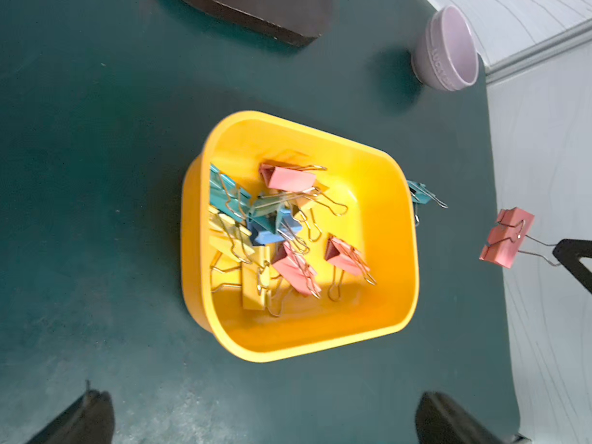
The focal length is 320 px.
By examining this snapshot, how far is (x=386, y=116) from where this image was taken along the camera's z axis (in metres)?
0.456

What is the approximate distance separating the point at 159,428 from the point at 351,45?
435 mm

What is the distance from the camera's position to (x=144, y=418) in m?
0.211

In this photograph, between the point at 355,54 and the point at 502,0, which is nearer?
the point at 355,54

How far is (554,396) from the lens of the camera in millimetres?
607

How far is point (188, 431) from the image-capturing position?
23.0 centimetres

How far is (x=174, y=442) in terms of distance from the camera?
0.222 metres

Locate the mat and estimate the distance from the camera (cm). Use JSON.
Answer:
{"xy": [464, 324], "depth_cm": 52.7}

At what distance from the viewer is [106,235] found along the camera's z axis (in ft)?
0.687

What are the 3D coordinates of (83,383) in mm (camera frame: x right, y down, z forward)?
(-134, 95, 190)

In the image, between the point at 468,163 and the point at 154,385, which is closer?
the point at 154,385

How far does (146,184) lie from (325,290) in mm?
198

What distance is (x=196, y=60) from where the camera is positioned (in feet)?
0.896

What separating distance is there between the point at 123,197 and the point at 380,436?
1.160ft

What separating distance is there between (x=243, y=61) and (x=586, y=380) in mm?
714

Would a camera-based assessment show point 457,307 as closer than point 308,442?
No

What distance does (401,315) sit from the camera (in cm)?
32.7

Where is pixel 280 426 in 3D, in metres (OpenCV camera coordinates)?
(-0.015, 0.169, 0.283)
